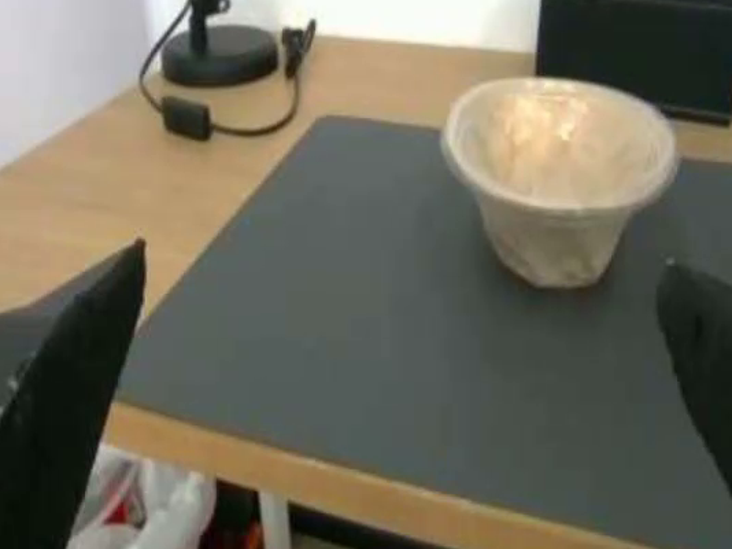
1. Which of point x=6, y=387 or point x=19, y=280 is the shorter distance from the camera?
Point x=6, y=387.
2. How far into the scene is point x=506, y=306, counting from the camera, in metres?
0.443 m.
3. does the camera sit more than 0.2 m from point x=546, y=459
Yep.
